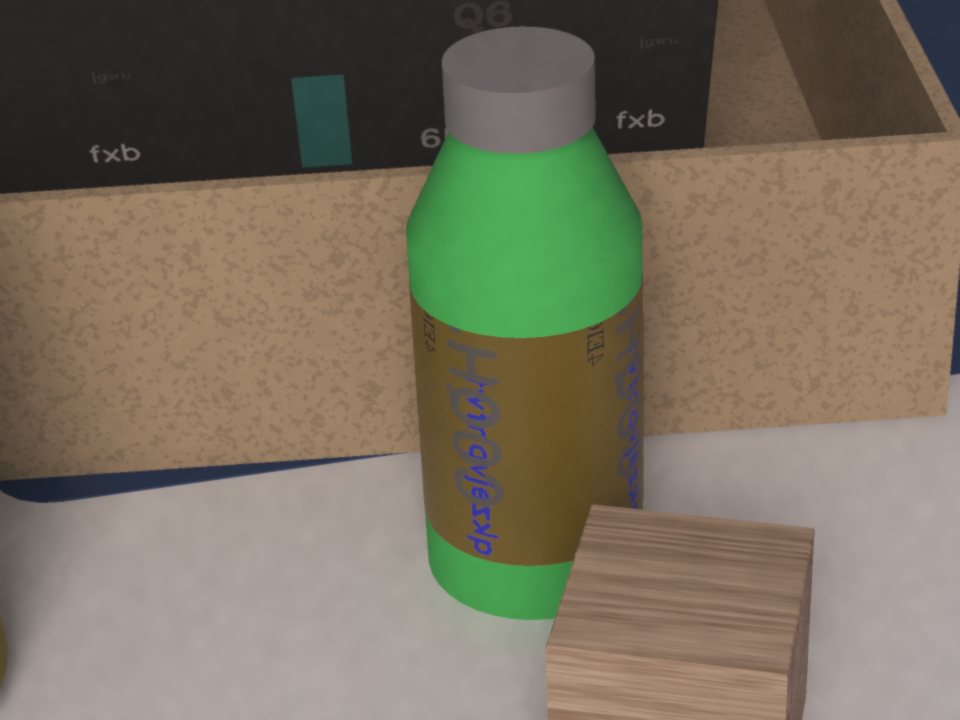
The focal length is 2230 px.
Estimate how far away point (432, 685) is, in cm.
46.7
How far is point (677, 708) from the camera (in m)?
0.409
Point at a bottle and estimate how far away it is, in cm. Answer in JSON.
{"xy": [523, 323], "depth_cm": 44.2}
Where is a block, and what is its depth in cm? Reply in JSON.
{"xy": [682, 620], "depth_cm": 41.3}
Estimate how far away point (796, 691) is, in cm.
42.7
